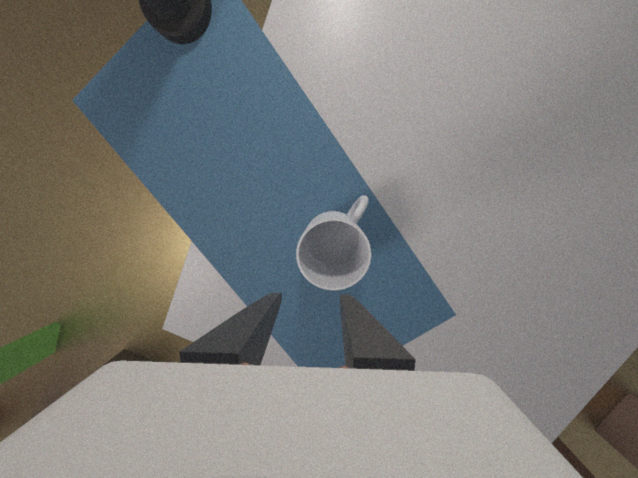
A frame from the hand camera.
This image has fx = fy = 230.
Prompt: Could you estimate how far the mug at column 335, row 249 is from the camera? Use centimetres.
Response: 36.6

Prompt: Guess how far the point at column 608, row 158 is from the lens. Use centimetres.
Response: 32.4

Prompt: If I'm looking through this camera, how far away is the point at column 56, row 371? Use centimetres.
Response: 131.4

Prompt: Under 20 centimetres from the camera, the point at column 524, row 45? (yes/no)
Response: no

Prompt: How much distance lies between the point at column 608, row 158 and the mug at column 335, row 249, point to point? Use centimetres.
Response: 41.2

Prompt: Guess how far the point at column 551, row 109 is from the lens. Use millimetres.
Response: 315

